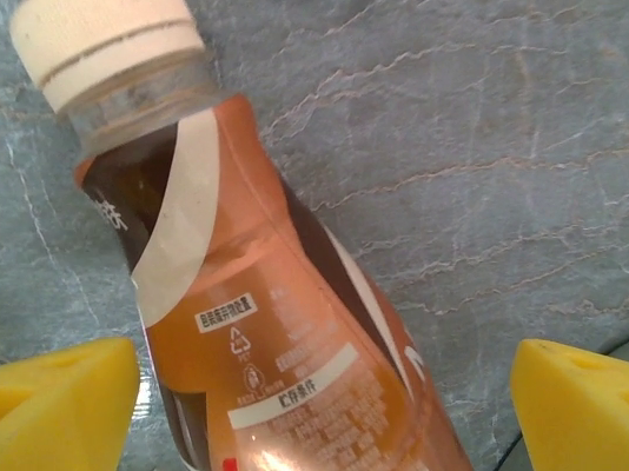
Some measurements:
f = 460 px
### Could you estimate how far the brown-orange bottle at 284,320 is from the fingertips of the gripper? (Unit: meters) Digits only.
0.017

